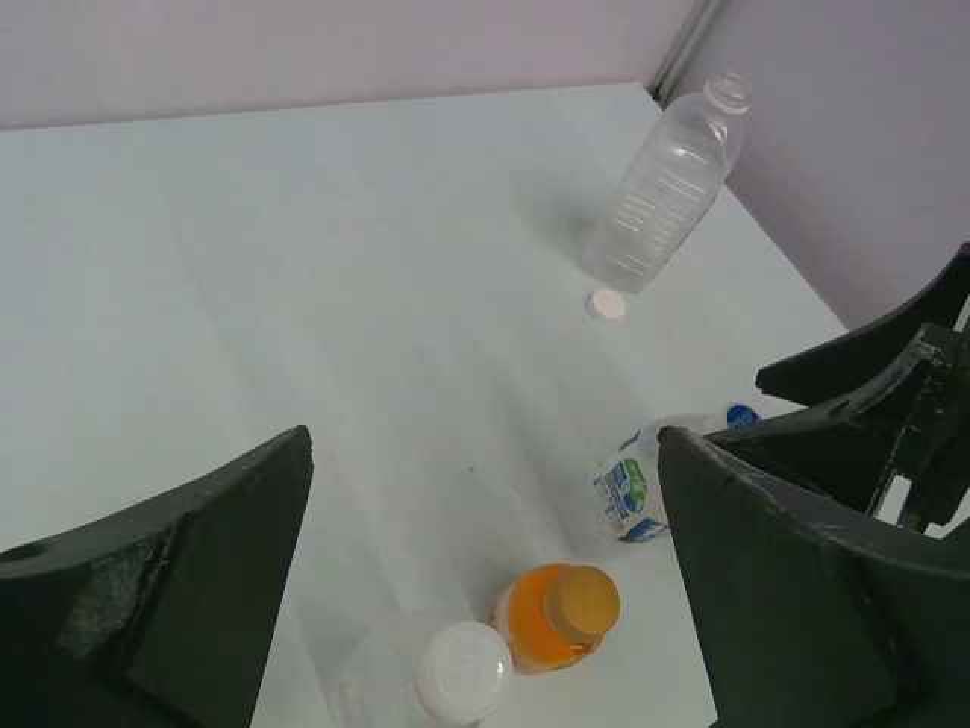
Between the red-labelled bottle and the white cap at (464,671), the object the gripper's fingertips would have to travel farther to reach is the red-labelled bottle.
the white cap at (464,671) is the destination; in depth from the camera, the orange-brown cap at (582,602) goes closer
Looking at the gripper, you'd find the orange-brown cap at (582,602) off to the right in this shot.
